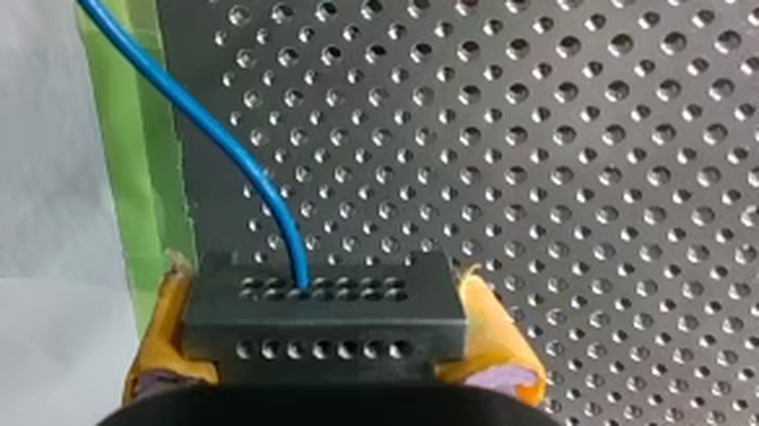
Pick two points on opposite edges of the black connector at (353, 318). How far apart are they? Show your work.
Real span ~ 3.9 cm
Edge pixels: (185, 318), (463, 318)
Span in the image = 463 - 185 = 278 px
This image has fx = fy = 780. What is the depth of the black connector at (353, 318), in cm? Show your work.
Depth = focal length * real span / span in the image = 780 * 3.9 / 278 = 10.9 cm
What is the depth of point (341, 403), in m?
0.082
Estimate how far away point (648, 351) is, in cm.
39.6
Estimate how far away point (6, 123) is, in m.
0.415
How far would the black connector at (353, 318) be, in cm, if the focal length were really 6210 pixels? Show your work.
Depth = focal length * real span / span in the image = 6210 * 3.9 / 278 = 87.1 cm
